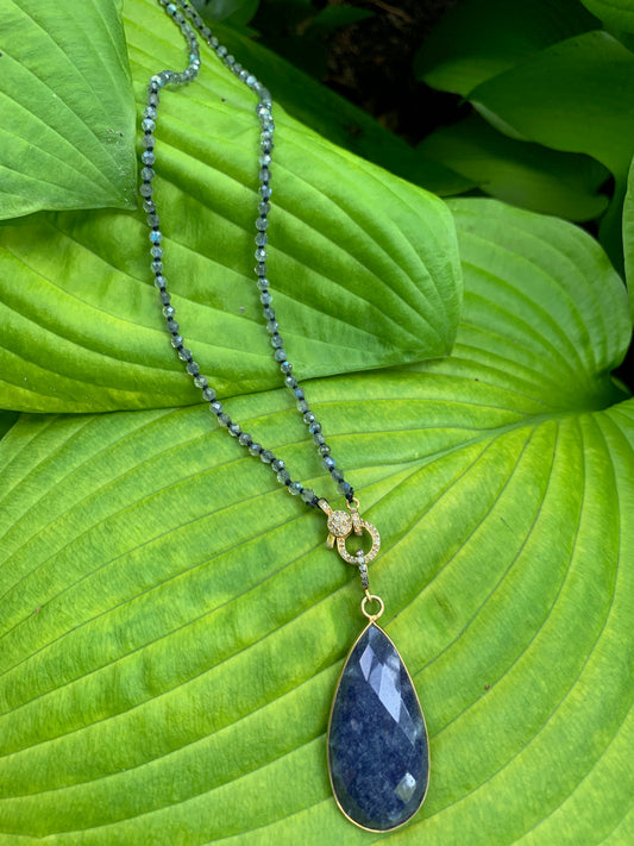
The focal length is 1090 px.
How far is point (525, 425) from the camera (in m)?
0.304
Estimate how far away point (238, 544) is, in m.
0.279
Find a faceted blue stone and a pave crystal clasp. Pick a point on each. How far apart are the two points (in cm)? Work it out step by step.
Faceted blue stone: at (378, 737), depth ≈ 27.3 cm
Pave crystal clasp: at (349, 528), depth ≈ 27.6 cm
Offset in the image plane ≈ 5.2 cm
Depth offset = 27.6 - 27.3 = 0.3 cm
Total distance = √(offset in the image plane² + depth offset²) = √(5.2² + 0.3²) = 5.2 cm
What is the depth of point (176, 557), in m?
0.278
